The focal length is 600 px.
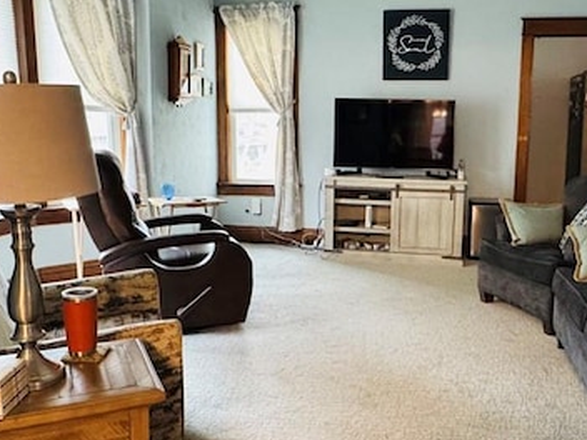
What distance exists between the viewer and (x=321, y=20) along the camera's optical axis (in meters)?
5.63

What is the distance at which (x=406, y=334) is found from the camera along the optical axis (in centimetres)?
352

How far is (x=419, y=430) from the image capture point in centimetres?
244

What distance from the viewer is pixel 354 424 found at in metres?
2.50

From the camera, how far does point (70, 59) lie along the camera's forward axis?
14.4ft

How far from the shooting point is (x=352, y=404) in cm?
268

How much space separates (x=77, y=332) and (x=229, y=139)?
451cm

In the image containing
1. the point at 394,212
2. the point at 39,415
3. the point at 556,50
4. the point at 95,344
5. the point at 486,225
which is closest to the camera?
the point at 39,415

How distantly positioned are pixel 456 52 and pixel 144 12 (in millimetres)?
2711

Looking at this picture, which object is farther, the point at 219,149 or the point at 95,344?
the point at 219,149

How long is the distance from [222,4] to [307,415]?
4.44 m

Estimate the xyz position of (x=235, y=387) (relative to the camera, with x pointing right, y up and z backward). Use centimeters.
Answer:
(-26, -78, -286)

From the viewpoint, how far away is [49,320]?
2.28m

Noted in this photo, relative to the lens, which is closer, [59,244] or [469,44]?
[59,244]

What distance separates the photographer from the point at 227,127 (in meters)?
6.01

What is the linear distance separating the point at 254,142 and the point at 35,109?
466 cm

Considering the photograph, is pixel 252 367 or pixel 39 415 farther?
pixel 252 367

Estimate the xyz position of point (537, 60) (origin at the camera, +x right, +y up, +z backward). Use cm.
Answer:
(281, 183, -664)

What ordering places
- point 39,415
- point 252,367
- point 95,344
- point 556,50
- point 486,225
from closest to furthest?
point 39,415 < point 95,344 < point 252,367 < point 486,225 < point 556,50

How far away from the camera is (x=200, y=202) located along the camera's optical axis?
4.98 meters

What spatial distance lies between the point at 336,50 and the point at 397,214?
5.51 ft

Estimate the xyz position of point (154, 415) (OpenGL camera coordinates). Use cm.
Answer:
(-44, -63, -199)

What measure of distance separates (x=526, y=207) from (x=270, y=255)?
2.42 metres
